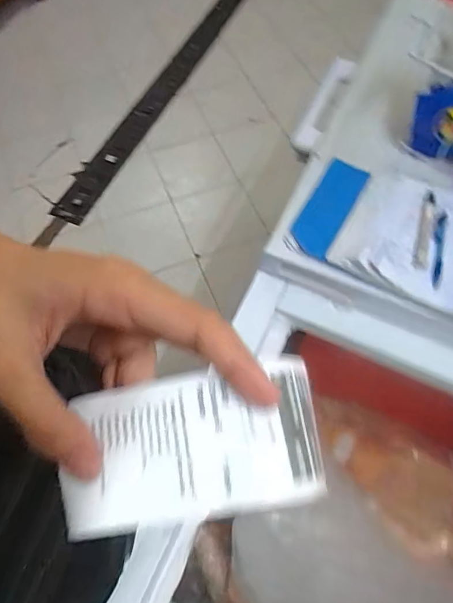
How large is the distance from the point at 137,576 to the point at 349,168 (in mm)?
677

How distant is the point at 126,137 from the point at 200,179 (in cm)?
43.5

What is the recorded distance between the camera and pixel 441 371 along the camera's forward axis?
70.9cm

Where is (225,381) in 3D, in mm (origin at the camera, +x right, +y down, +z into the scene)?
(-1, 35, 198)

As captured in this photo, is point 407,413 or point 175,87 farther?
point 175,87

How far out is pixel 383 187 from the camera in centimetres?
74.4

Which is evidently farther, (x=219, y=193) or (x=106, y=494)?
(x=219, y=193)

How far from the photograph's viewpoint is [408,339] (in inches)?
27.82

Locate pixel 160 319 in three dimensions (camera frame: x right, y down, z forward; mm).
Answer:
(-28, 7, 188)

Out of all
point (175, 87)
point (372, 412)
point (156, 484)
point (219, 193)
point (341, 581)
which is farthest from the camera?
point (175, 87)

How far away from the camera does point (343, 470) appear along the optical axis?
39.46 inches

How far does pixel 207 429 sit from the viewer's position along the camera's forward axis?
7.71 inches

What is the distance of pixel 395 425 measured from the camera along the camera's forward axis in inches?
41.01

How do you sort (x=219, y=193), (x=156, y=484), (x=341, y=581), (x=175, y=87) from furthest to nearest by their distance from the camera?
1. (x=175, y=87)
2. (x=219, y=193)
3. (x=341, y=581)
4. (x=156, y=484)

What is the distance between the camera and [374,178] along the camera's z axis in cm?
75.2

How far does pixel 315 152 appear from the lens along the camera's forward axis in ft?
2.612

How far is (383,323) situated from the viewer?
70.1cm

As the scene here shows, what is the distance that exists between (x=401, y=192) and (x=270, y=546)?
0.639 m

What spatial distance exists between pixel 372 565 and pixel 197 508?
669 millimetres

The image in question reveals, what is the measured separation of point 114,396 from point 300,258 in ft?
1.694

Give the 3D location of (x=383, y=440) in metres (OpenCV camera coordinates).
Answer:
(0.343, 0.304, 1.020)

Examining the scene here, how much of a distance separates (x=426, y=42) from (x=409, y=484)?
849 mm

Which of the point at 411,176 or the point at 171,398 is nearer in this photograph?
the point at 171,398
